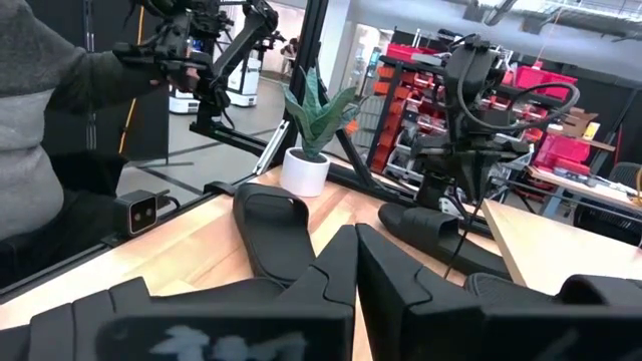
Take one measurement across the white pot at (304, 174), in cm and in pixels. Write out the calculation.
True size: about 8.9 cm
Edge pixels: (282, 167), (325, 179)
Apparent size = sqrt((325 - 282)^2 + (179 - 167)^2) = 45 px
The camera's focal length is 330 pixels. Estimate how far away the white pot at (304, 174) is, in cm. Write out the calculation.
Distance from the camera = focal length * true size / apparent size = 330 * 8.9 / 45 = 65.3 cm
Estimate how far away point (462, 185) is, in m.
0.51
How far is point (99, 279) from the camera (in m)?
0.34
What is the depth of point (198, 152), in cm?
268.7
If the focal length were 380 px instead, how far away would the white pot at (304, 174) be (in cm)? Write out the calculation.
Distance from the camera = focal length * true size / apparent size = 380 * 8.9 / 45 = 75.2 cm
